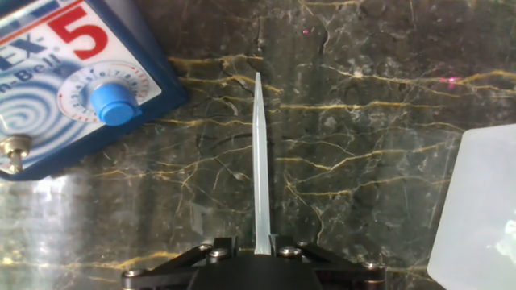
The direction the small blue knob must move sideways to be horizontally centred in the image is right.
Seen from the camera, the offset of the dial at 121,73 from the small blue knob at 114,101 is 0.1 cm to the right, 1.6 cm up and 0.7 cm forward.
